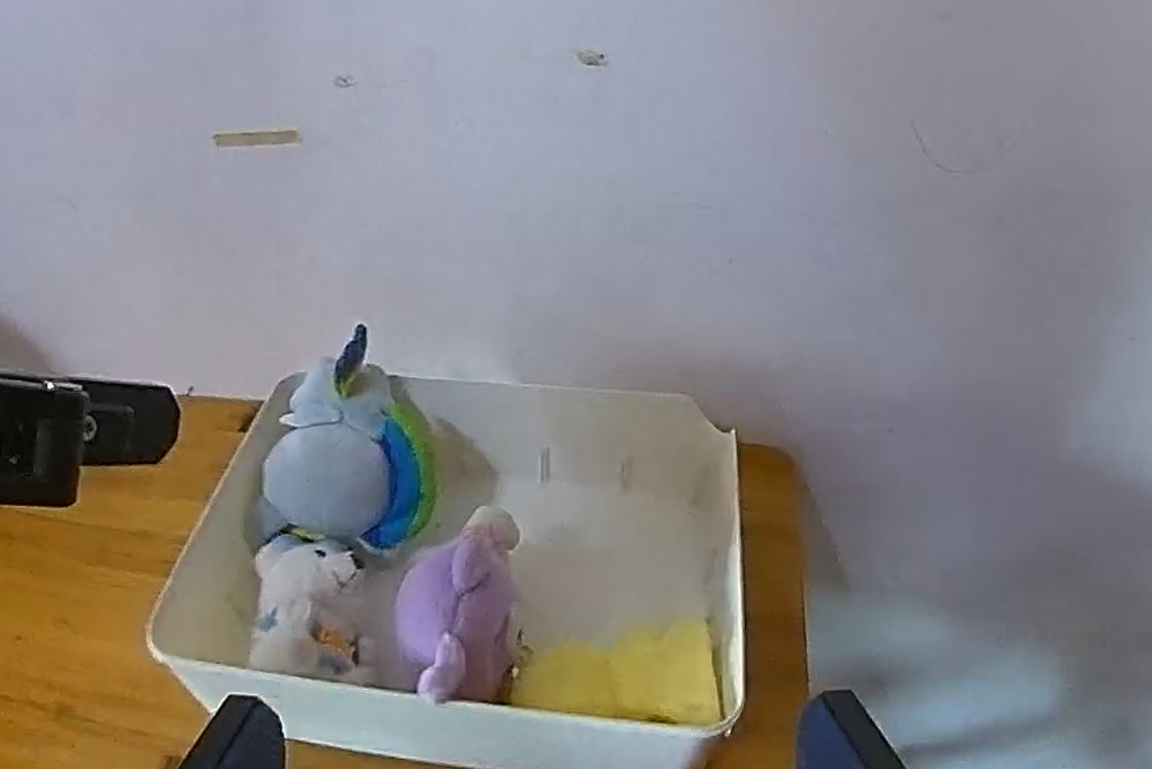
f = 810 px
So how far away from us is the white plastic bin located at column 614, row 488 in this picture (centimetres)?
About 58.2 cm.
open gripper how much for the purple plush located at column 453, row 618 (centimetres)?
About 6.1 cm.
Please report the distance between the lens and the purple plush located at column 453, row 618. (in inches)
About 15.4 in.
